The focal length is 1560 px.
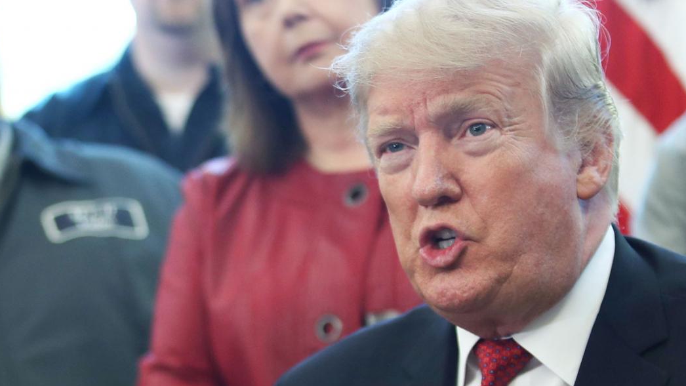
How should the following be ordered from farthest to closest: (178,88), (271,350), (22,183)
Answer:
(178,88)
(22,183)
(271,350)

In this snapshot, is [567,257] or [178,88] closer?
[567,257]

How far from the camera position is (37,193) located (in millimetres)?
3002

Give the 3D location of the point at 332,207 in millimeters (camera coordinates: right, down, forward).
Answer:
(-18, 24, 2571)

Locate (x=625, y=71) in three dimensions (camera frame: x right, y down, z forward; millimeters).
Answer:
(702, -300, 4017)

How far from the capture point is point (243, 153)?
2.68 metres

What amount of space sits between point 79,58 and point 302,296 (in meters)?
2.05

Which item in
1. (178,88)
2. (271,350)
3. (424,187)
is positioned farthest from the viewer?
(178,88)

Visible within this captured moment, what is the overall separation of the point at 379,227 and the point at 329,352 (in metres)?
0.56

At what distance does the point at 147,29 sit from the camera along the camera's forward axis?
3.62 meters

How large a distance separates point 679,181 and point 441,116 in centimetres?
128

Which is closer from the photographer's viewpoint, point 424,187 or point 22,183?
point 424,187

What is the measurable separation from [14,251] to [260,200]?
55 centimetres

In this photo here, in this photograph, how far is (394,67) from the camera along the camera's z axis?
1726mm

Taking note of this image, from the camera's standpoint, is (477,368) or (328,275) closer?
(477,368)

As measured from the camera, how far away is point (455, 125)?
1706mm

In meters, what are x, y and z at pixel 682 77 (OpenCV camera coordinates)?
(0.84, -0.28, 4.00)

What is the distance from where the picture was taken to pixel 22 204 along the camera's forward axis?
2974 millimetres

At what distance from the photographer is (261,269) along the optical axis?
2.54 meters

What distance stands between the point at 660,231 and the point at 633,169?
46.1 inches

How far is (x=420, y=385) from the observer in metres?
1.86

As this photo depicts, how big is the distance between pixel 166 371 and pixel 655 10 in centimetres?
196

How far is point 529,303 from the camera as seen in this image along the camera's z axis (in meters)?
1.73
